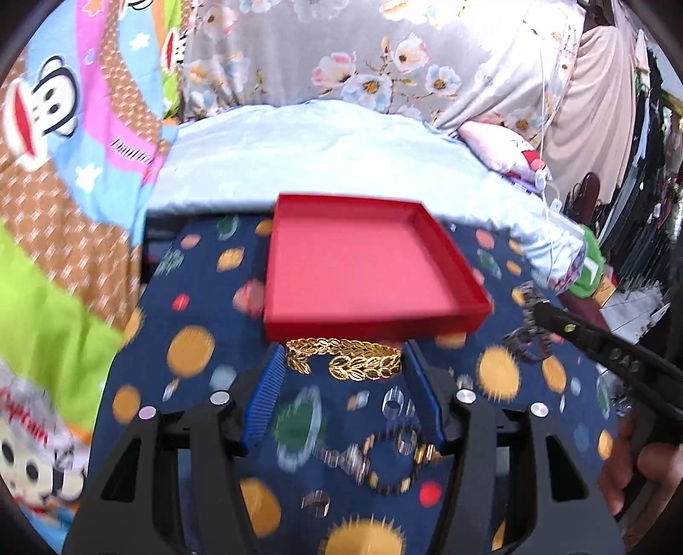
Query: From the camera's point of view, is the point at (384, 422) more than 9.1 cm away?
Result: Yes
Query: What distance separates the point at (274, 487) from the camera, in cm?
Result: 15.2 cm
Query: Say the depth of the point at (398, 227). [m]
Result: 0.441 m
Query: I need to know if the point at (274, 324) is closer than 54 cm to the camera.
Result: Yes
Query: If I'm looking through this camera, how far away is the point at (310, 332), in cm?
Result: 23.4 cm
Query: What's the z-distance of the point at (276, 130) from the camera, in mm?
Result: 706 mm
